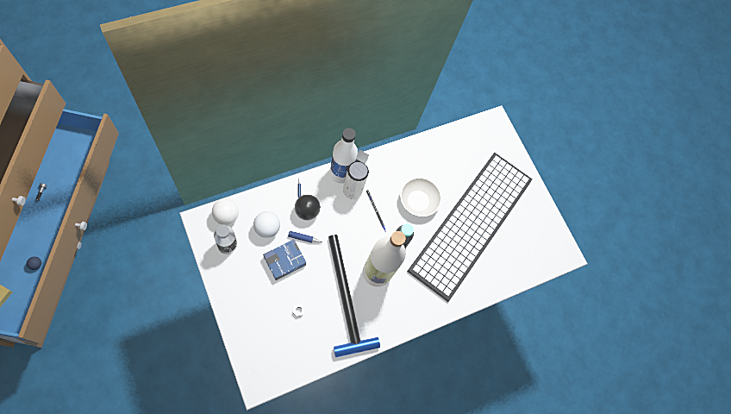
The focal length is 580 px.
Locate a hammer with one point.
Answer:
(348,307)

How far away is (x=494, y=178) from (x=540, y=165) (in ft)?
3.049

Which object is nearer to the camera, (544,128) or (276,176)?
(276,176)

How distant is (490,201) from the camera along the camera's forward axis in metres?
1.568

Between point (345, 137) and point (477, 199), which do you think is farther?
point (477, 199)

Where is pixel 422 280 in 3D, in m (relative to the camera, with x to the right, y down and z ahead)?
(0.146, 0.187, 1.471)

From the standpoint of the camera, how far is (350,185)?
1.452 m

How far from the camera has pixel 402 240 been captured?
3.926 feet

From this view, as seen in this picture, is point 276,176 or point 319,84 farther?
point 276,176

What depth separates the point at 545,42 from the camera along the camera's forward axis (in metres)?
2.658

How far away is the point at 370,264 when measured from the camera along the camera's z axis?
1.350 m

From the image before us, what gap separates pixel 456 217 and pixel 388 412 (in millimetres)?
852

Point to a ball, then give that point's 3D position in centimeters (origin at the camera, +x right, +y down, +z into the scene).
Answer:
[266,224], at (-24.2, 4.3, 141.6)

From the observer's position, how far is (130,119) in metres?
2.270

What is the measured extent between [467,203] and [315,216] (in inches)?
16.32

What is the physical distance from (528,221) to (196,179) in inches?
44.68

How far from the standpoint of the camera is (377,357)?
81.78 inches

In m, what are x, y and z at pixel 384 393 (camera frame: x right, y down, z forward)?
(0.065, 0.657, 2.037)

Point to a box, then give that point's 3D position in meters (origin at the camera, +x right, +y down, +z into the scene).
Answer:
[284, 260], at (-0.199, 0.131, 1.429)

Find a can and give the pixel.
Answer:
(355, 179)

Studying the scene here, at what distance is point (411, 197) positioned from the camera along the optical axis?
61.27 inches
